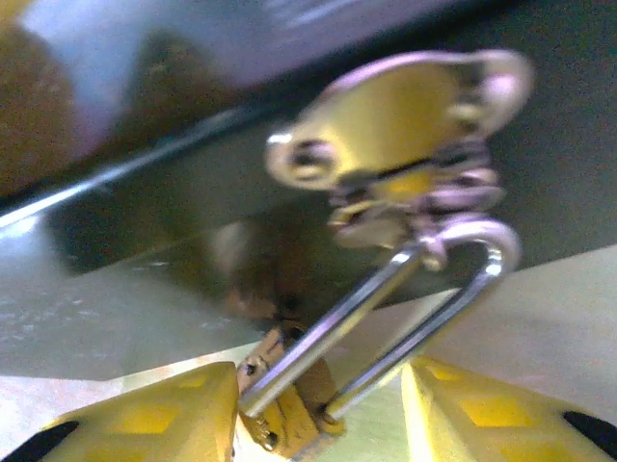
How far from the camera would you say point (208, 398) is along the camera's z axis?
72mm

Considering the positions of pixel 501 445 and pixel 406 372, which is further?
pixel 406 372

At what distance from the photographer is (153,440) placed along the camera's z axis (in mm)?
59

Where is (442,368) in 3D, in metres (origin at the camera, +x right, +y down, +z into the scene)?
(0.029, 0.030, 0.082)

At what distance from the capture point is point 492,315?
9.7cm

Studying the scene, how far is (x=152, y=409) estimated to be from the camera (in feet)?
0.24

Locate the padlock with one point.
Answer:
(328,338)

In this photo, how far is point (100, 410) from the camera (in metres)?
0.07

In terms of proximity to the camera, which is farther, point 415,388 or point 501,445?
point 415,388

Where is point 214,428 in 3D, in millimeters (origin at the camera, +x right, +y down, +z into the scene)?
(-19, 39, 73)

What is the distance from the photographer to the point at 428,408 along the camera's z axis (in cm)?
7.0

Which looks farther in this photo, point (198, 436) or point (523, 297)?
point (523, 297)

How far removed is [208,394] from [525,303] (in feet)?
0.26

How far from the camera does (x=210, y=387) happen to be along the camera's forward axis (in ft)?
0.25

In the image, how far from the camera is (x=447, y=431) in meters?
0.06

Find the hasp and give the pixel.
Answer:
(395,116)

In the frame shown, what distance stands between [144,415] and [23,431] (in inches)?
3.97

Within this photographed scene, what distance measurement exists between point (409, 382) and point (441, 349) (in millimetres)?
19
